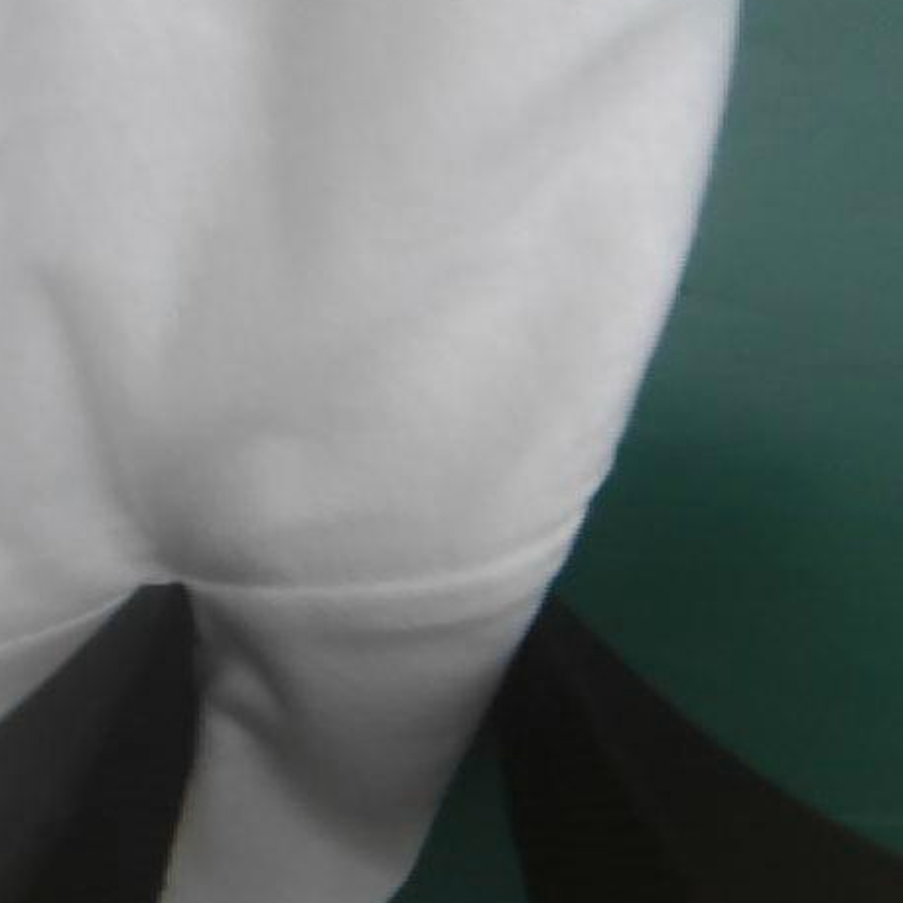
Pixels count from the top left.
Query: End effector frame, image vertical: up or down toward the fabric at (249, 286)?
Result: Up
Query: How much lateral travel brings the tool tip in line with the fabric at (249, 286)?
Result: 1.0 cm to the left
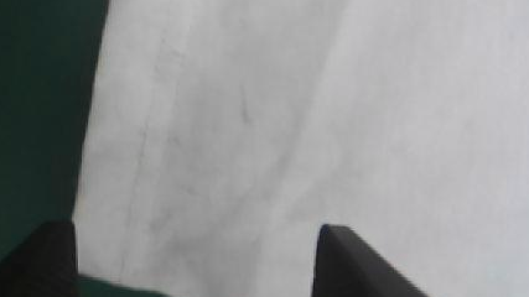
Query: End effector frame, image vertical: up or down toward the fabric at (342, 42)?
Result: Up
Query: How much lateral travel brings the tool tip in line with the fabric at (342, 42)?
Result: 3.3 cm to the right
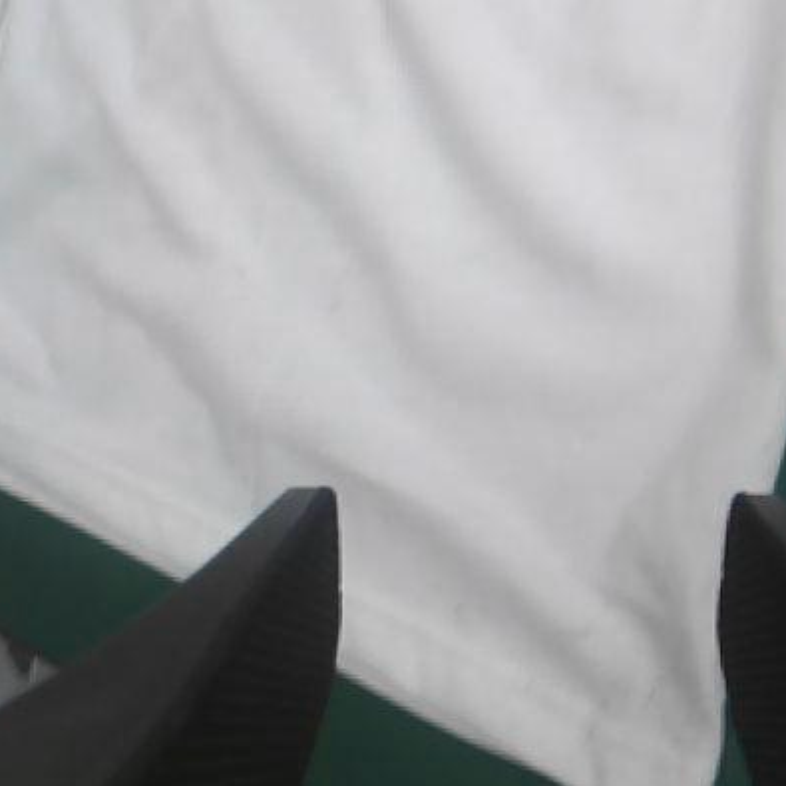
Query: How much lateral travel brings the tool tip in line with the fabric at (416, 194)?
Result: 3.3 cm to the left
